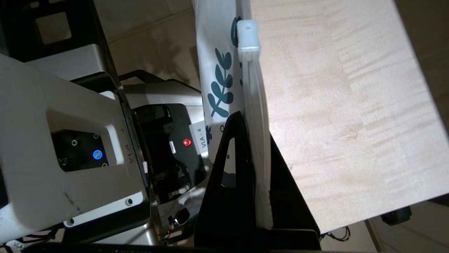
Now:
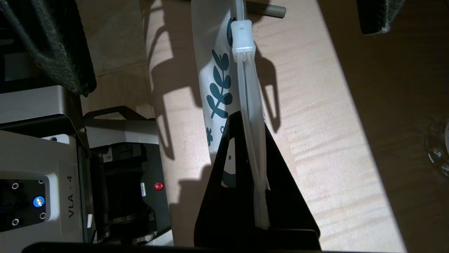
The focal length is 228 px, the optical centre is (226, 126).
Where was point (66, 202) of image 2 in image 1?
[125, 150]
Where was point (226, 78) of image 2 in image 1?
moved
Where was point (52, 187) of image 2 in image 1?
[112, 136]
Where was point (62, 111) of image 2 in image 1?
[102, 69]
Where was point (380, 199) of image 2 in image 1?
[427, 107]
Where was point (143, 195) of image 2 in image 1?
[174, 152]
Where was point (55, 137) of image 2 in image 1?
[103, 93]
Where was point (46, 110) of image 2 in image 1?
[88, 69]
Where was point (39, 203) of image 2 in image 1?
[98, 156]
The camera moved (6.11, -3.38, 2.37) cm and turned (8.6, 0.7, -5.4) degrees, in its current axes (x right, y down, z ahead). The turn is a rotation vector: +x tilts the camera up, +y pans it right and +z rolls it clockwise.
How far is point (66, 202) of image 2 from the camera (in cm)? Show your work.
Match in image 1: (125, 150)
Lens distortion: small
Without the rotation = (125, 150) rotated by (-8.6, -0.7, 5.4) degrees = (116, 175)
Shift in x = 116 - 66 = 50 px
Pixels from centre = 116 - 226 = -110 px
Depth = (focal length * move right - pixels from centre * move ahead) / shift = (228 * 6.11 - (-110) * 2.37) / 50 = (1393.08 - (-260.7)) / 50 = 1653.78 / 50 = 33.1 cm
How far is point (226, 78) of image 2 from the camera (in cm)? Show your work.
Match in image 1: it moved, so can't triangulate
Depth ~ 12.8 cm
